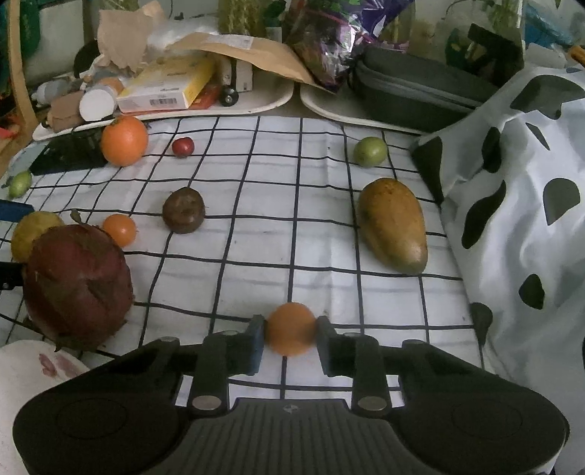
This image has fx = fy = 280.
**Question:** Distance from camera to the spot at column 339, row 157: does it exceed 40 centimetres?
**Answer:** Nope.

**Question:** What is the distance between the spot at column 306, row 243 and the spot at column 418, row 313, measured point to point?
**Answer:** 9.3 centimetres.

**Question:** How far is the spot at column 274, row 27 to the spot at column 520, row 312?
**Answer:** 71.0 centimetres.

